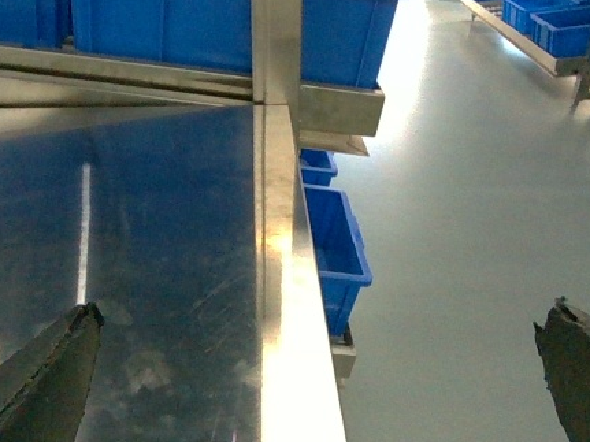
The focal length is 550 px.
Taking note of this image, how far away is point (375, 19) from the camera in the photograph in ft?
2.56

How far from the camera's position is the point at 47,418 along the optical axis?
0.277 feet

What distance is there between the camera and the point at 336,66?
0.82 meters

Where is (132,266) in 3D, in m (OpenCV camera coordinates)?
(-0.136, 0.037, 0.451)

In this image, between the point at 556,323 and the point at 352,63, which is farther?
the point at 352,63

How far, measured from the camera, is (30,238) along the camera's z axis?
1.561ft

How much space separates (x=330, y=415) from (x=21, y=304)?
244 millimetres

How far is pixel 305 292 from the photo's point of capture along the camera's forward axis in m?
0.43

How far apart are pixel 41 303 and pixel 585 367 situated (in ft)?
1.32

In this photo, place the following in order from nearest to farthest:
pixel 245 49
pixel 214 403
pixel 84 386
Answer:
1. pixel 84 386
2. pixel 214 403
3. pixel 245 49

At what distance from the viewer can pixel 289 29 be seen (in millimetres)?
695

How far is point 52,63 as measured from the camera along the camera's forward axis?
0.74 meters

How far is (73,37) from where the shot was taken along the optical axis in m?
0.84

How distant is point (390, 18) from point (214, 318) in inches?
21.44

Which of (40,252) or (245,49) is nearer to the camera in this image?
(40,252)

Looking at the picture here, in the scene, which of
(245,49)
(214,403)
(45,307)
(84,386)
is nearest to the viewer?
(84,386)

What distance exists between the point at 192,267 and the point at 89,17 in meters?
0.49

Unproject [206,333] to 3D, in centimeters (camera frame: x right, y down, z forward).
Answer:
(-6.4, 8.0, 39.2)

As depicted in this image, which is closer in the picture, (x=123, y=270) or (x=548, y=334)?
(x=548, y=334)

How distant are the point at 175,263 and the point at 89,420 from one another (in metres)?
0.16

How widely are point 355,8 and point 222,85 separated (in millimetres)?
217

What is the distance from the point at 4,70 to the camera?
72.8cm

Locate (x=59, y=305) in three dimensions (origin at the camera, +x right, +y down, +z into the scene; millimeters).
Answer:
(-178, 64, 407)
